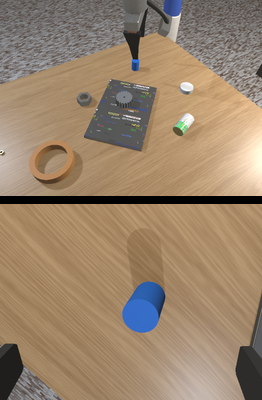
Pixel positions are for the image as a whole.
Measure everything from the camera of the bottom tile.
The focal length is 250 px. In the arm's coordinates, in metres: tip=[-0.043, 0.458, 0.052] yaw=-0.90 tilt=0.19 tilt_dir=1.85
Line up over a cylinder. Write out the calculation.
Cylinder: pixel (144, 307)
Where the gripper would land: (150, 304)
Gap right in the image ~ -0.005 m
Gap up in the image ~ -0.003 m
Image right, in the arm's axes = (cos(yaw), sin(yaw)) = (cos(-0.90), sin(-0.90)) = (0.622, -0.783)
Image up, in the arm's axes = (-sin(yaw), cos(yaw)) = (0.783, 0.622)
Move = gap right * image right + gap up * image up = -0.005 * (0.622, -0.783) + (-0.003) * (0.783, 0.622) = (-0.005, 0.002) m
Goal = tip + move = (-0.043, 0.458) + (-0.005, 0.002) = (-0.048, 0.460) m
Distance to move = sqrt((-0.005)**2 + 0.002**2) = 0.005 m
Lined up before moving (within 0.02 m)? 0.005 < 0.02, so yes
